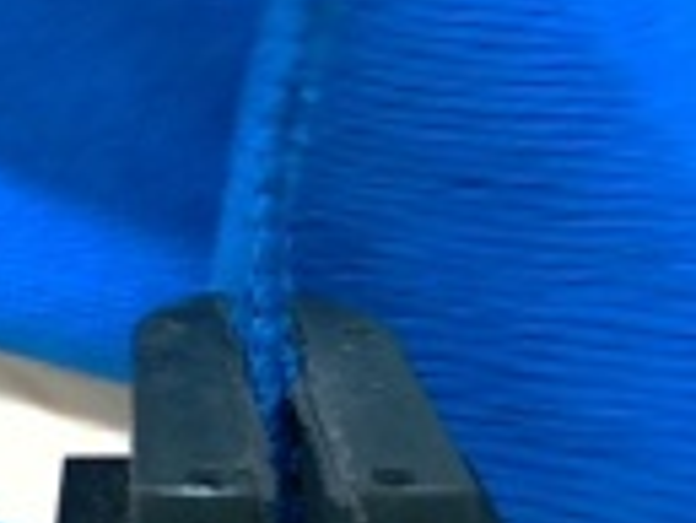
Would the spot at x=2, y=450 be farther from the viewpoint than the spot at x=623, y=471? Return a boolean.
True
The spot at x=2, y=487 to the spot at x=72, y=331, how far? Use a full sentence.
The distance of the spot at x=2, y=487 from the spot at x=72, y=331 is about 2.2 centimeters.
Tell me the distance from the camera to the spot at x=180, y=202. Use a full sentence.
The camera sees the spot at x=180, y=202 at a depth of 14.7 centimeters.
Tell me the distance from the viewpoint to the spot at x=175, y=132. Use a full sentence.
The spot at x=175, y=132 is at a depth of 15.0 centimeters.
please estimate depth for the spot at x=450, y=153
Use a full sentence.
The spot at x=450, y=153 is at a depth of 14.8 centimeters.
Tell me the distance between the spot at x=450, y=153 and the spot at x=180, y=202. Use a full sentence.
The actual distance between the spot at x=450, y=153 and the spot at x=180, y=202 is close to 3.4 centimeters.
